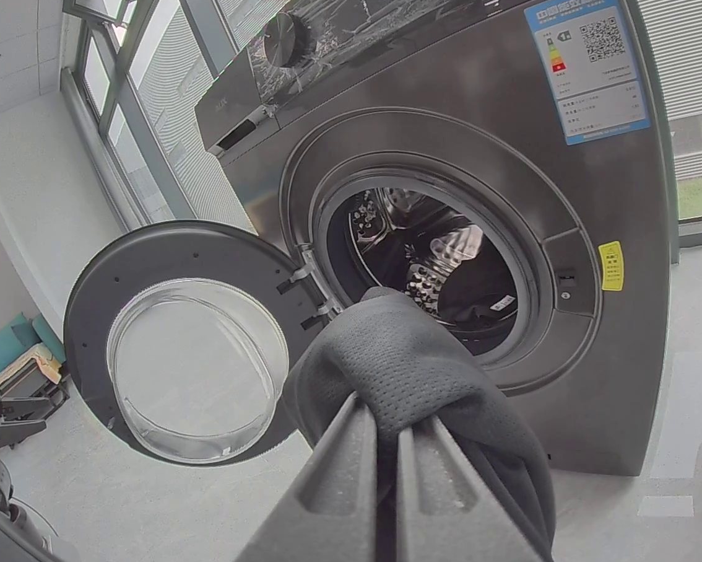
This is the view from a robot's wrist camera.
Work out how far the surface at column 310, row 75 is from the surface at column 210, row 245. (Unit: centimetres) 28.7
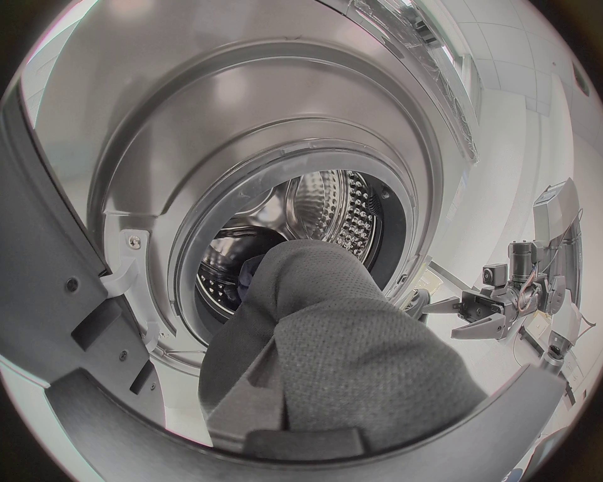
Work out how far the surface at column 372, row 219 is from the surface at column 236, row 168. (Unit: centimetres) 24.1
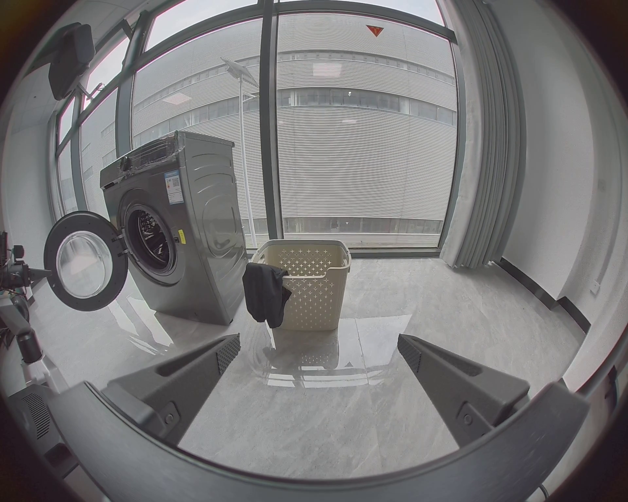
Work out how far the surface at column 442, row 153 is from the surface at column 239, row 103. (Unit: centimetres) 152.8
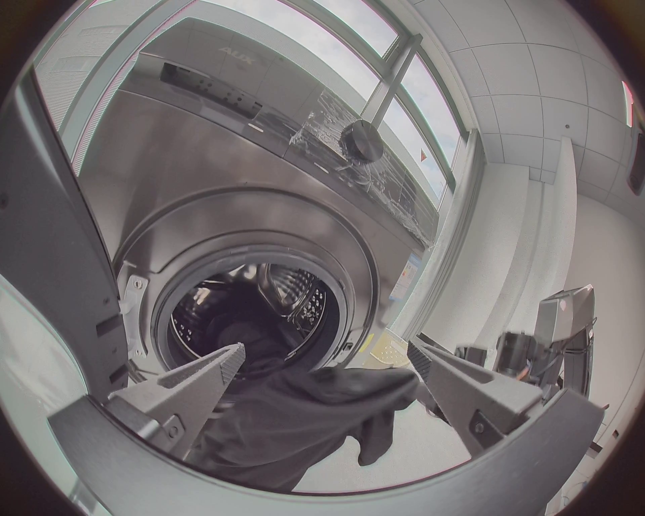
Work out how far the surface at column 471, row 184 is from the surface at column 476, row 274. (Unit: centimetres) 112.1
